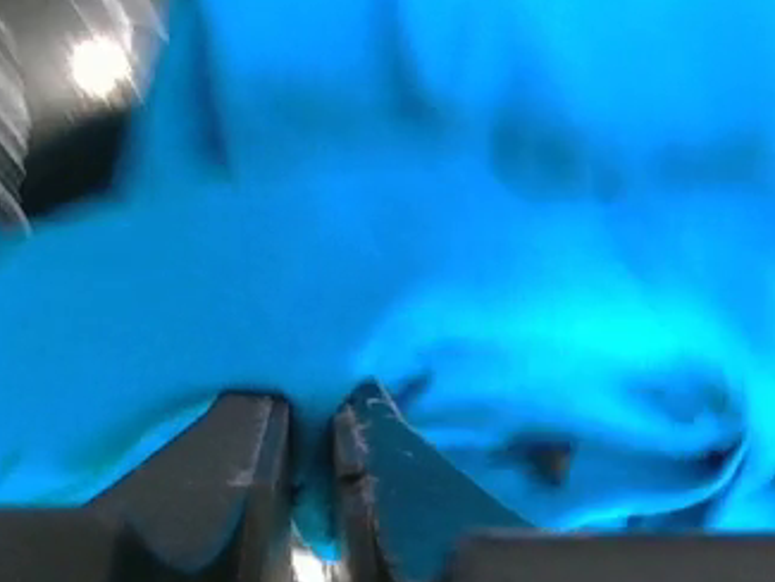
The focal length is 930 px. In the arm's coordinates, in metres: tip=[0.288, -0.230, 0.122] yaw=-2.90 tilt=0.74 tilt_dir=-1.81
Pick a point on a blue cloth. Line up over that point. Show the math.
Blue cloth: at (563, 84)
Spot straight below the gripper: (152, 232)
Gap right in the picture ≈ 0.127 m
Gap up in the picture ≈ 0.040 m
Picture right, in the arm's axes = (cos(yaw), sin(yaw)) = (cos(-2.90), sin(-2.90)) = (-0.971, -0.239)
Picture up, in the arm's axes = (-sin(yaw), cos(yaw)) = (0.239, -0.971)
Move = gap right × picture right + gap up × picture up = 0.127 × (-0.971, -0.239) + 0.040 × (0.239, -0.971) = (-0.114, -0.069) m
Target = tip + move = (0.288, -0.230) + (-0.114, -0.069) = (0.174, -0.299) m
Distance to move = √((-0.114)² + (-0.069)²) = 0.133 m
Lined up before moving (within 0.02 m)? 0.133 ≥ 0.02, so no
